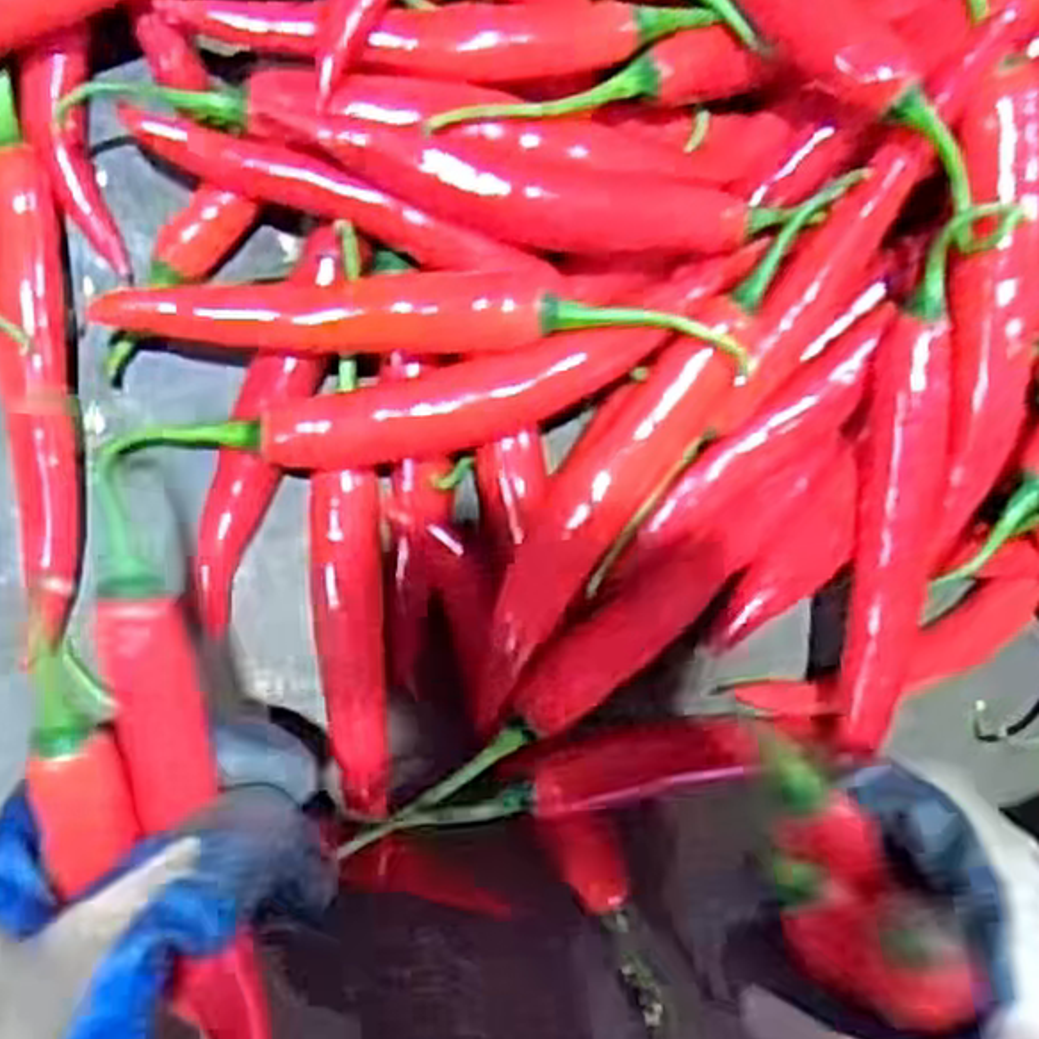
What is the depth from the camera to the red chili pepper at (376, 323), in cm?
36.2
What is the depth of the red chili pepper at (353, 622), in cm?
37.4
